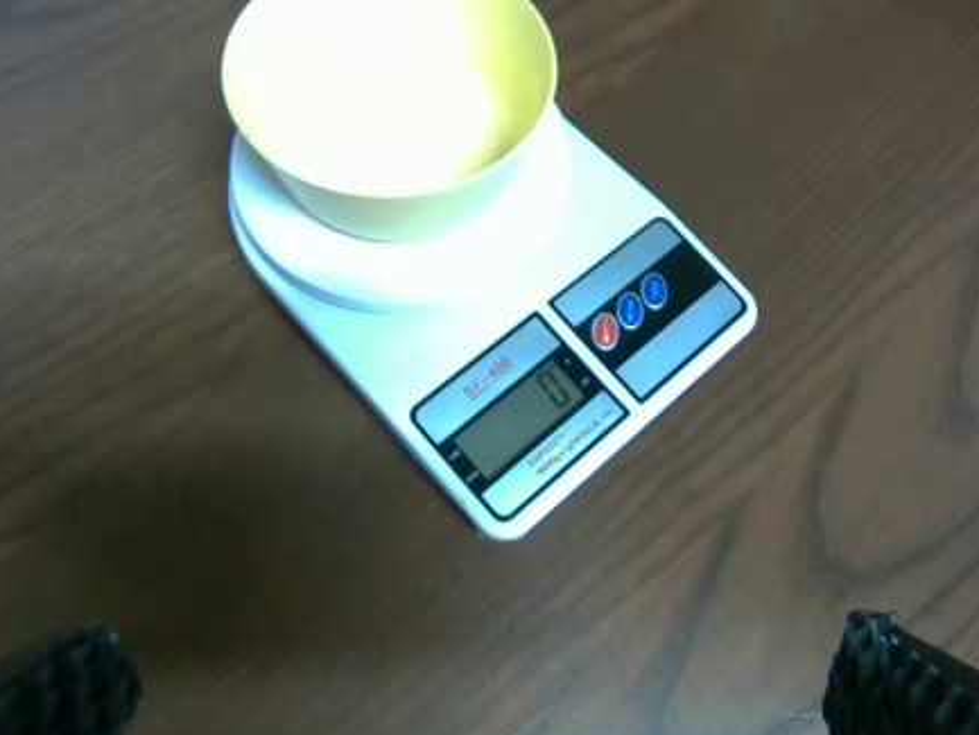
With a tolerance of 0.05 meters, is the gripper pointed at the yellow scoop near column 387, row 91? no
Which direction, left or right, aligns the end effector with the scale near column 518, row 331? right
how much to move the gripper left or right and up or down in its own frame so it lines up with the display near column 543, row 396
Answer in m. right 0.022, down 0.048
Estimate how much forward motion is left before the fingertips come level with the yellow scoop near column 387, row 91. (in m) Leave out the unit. 0.253
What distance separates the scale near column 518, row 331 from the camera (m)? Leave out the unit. 0.289
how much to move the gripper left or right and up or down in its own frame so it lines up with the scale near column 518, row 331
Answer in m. right 0.012, down 0.028
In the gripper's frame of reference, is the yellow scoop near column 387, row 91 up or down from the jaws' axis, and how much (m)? up 0.057
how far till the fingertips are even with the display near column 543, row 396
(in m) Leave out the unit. 0.185
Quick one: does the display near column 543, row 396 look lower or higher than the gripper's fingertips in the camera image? higher
